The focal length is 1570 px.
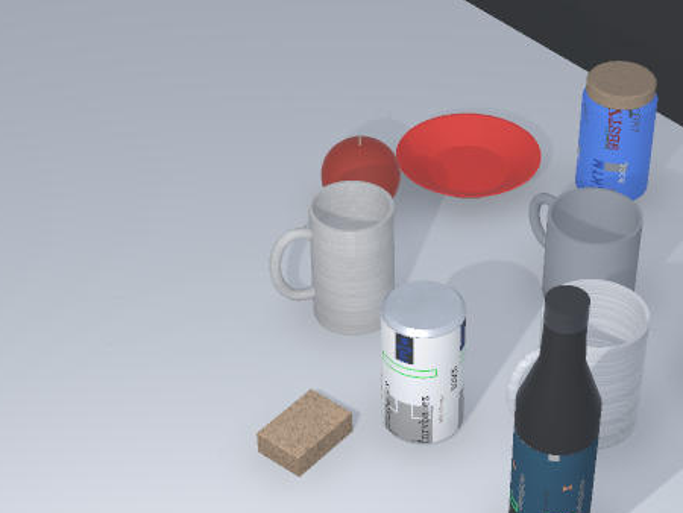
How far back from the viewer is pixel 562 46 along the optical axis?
81.00 inches

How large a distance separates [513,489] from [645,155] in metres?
0.448

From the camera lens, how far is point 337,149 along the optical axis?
1458 mm

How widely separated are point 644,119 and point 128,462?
55.9 cm

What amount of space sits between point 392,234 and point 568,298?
0.307 meters

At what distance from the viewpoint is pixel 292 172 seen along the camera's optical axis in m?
1.541

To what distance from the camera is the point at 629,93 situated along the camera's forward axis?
1412 mm

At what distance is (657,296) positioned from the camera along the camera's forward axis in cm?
138.2

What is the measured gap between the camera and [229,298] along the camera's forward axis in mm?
1396

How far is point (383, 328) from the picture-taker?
1196 millimetres

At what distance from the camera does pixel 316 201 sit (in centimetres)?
132.4

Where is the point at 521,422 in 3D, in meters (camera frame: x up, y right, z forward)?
(-0.115, 0.124, 1.082)

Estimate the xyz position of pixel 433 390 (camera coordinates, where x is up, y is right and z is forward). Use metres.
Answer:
(-0.103, 0.071, 1.208)
